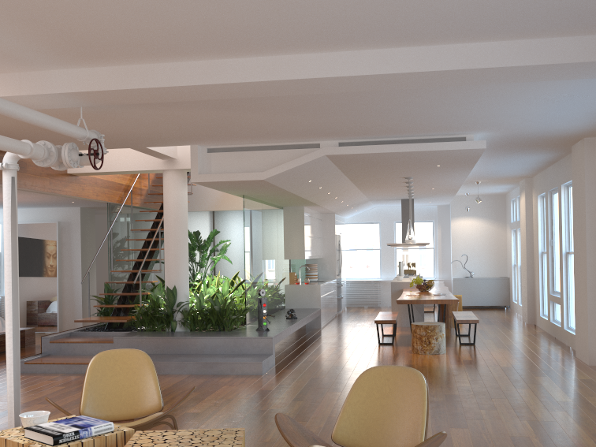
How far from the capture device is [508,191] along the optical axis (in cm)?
1576

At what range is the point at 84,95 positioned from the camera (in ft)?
17.6

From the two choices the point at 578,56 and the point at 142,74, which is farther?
the point at 142,74

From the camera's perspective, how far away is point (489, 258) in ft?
55.1

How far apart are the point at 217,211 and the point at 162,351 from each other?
5.45 metres

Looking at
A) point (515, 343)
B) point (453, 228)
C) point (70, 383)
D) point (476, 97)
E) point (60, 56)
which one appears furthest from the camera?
point (453, 228)

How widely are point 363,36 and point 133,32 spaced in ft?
4.79

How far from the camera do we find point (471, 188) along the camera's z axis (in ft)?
49.1

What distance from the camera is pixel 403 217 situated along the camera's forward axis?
1510cm

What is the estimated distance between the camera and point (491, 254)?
1680cm

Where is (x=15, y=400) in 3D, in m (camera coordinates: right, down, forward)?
(-2.27, 1.42, 5.59)

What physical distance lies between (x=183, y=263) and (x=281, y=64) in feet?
16.7

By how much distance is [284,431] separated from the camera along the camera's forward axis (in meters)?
3.62

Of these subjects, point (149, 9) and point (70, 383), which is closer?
point (149, 9)

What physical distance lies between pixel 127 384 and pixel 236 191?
5103 millimetres

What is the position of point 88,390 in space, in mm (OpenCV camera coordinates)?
(-1428, 1141, 4746)

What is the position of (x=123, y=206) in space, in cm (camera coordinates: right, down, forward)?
(-296, -28, 1192)

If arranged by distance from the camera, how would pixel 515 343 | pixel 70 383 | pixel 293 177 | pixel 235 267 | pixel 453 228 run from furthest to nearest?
pixel 453 228 → pixel 235 267 → pixel 515 343 → pixel 293 177 → pixel 70 383

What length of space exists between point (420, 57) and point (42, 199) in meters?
8.16

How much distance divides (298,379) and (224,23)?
4.53m

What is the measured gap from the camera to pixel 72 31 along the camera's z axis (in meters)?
4.37

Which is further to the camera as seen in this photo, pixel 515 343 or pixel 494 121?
pixel 515 343

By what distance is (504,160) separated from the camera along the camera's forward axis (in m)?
10.3
